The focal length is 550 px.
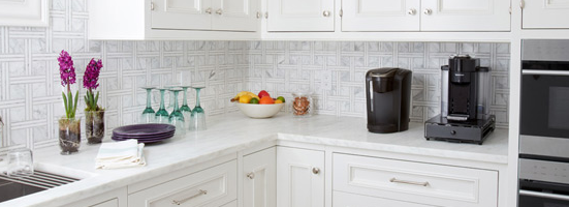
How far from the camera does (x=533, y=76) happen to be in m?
2.04

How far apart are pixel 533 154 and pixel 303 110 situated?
143cm

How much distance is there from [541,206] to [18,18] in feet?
6.98

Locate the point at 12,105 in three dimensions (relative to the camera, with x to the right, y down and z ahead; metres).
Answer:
(-1.04, 0.00, 2.22)

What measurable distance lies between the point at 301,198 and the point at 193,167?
660 millimetres

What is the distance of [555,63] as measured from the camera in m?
2.01

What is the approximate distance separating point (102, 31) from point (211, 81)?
885mm

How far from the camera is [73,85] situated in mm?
2420

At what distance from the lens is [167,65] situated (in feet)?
9.48

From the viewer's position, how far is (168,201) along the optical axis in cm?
212

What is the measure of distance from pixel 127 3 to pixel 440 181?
1489mm

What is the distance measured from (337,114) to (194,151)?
3.83 ft

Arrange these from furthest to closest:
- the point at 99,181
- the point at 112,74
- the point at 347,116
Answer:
the point at 347,116, the point at 112,74, the point at 99,181

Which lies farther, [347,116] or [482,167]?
[347,116]

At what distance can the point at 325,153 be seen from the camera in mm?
2552

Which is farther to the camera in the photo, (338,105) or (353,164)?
(338,105)

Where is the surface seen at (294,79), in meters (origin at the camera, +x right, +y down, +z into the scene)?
(0.06, -0.15, 3.35)

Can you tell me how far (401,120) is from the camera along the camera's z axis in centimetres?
265

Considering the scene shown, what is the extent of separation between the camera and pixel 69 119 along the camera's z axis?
222 centimetres

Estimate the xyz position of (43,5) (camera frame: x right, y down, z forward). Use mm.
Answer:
(-945, -387, 2259)

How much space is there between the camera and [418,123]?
115 inches

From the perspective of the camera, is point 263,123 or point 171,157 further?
point 263,123

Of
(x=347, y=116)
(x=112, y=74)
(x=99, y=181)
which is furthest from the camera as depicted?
(x=347, y=116)
